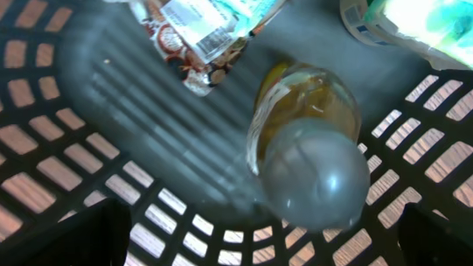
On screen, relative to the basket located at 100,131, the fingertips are lower.
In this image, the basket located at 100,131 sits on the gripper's left.
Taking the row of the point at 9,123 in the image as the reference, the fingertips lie below it.
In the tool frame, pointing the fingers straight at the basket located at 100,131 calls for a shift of 0.131 metres left and 0.041 metres down.
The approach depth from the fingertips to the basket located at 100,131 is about 0.129 metres.
